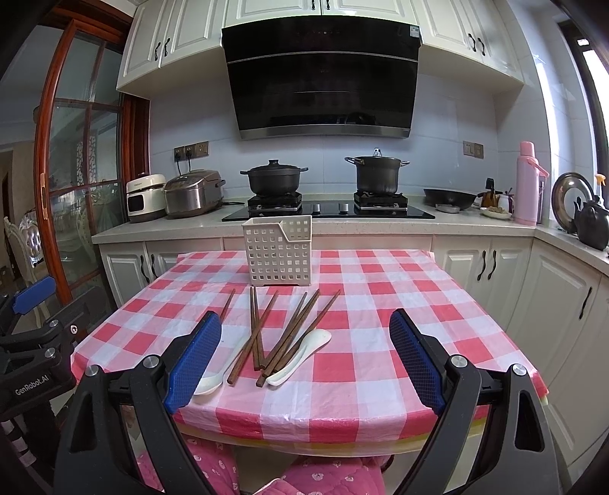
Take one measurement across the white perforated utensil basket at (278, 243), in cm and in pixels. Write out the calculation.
Actual span ~ 14.1 cm
Opposite edges: (246, 251), (310, 250)
Span in the image = sqrt((310 - 246)**2 + (251 - 250)**2) = 64 px
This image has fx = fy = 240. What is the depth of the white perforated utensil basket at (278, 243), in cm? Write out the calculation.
Depth = focal length * actual span / span in the image = 240 * 14.1 / 64 = 52.9 cm
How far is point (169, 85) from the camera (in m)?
1.014
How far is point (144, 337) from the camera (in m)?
0.336
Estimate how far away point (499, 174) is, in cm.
113.1
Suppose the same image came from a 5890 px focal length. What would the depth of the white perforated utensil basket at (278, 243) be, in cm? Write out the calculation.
Depth = focal length * actual span / span in the image = 5890 * 14.1 / 64 = 1297.6 cm
